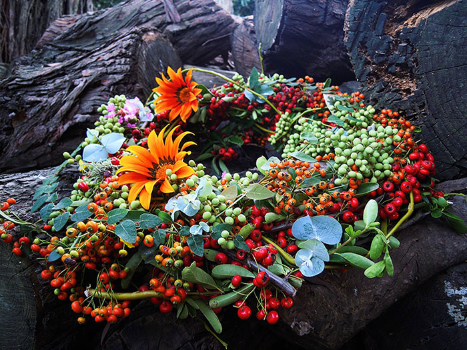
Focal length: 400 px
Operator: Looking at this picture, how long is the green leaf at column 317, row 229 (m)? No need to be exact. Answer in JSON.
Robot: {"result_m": 0.04}
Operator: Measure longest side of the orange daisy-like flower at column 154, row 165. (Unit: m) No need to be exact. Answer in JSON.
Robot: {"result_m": 0.08}
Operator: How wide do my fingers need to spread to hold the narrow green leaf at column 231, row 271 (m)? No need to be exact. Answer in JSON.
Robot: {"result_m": 0.01}
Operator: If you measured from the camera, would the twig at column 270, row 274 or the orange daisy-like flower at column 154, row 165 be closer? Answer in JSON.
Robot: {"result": "twig"}
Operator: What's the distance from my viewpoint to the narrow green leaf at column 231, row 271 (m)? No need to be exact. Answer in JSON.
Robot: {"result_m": 0.32}
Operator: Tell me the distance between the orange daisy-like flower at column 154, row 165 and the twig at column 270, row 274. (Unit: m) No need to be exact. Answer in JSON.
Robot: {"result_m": 0.15}
